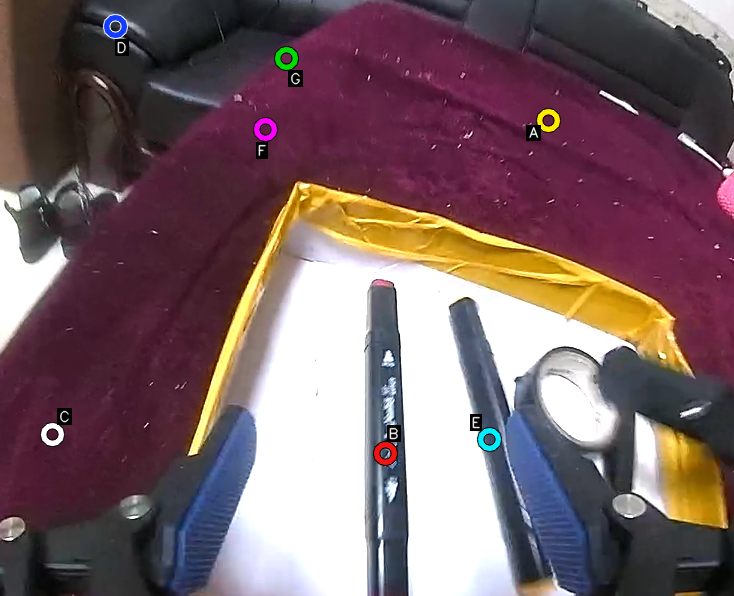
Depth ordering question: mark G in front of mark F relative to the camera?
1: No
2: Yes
1
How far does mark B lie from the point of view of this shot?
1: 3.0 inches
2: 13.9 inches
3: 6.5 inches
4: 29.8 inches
3
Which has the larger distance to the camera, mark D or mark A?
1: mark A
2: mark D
2
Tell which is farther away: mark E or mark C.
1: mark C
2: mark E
2
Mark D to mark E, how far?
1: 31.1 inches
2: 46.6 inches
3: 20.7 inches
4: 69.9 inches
2
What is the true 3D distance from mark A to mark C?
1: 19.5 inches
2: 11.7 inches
1
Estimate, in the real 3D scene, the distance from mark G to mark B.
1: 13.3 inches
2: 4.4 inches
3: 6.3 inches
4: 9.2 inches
1
